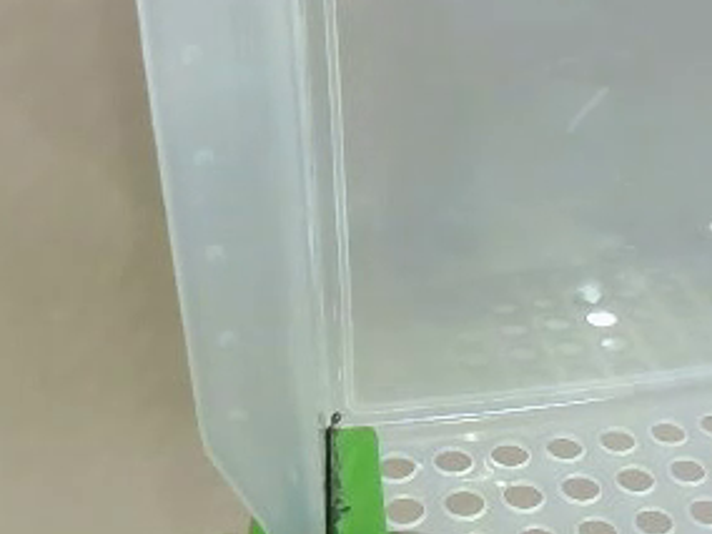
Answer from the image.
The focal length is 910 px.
Operator: For point (668, 216) and point (3, 26), how much farther from the camera is the first?
A. 0.031 m B. 0.051 m C. 0.011 m D. 0.018 m
Robot: A
Operator: Next: depth of point (575, 379) minus depth of point (83, 219).
A. 0.017 m B. 0.030 m C. 0.006 m D. 0.010 m
Robot: B
Operator: Less than 0.08 m between the lens and point (434, 277)?
A. Yes B. No
Robot: B
Operator: What's the camera depth reading for point (419, 319)?
A. 0.042 m B. 0.122 m C. 0.208 m D. 0.072 m
Robot: C
